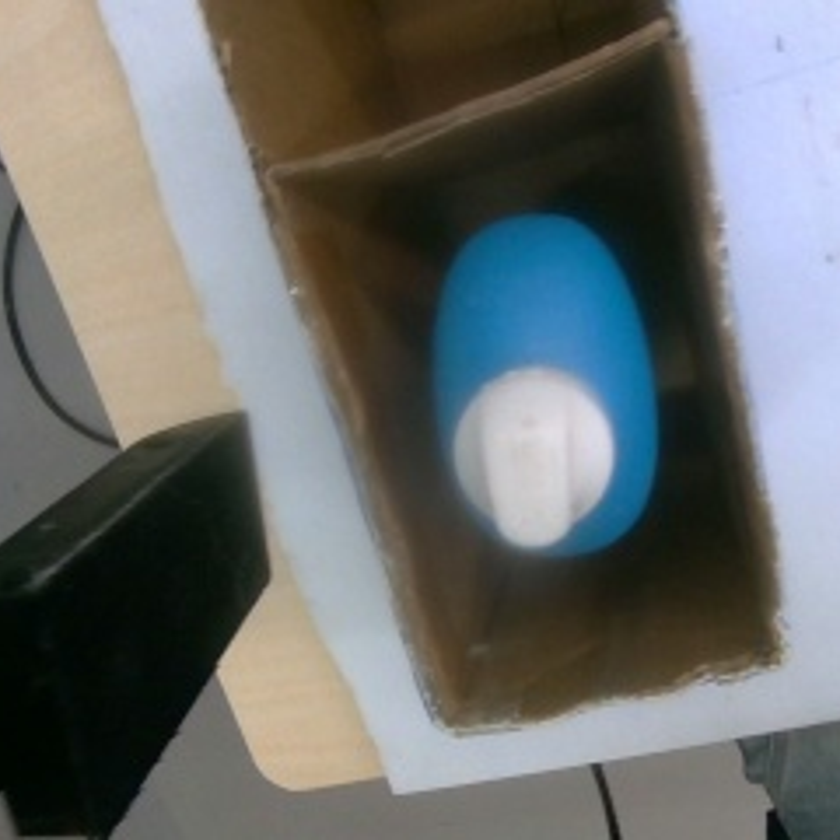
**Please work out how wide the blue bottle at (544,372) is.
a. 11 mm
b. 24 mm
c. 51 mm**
c

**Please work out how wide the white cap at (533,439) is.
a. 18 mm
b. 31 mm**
b

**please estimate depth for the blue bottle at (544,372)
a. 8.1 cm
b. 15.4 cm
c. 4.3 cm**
b

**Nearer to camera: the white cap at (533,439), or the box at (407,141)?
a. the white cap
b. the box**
a

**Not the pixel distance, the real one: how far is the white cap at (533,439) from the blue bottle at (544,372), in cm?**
1.7 cm.

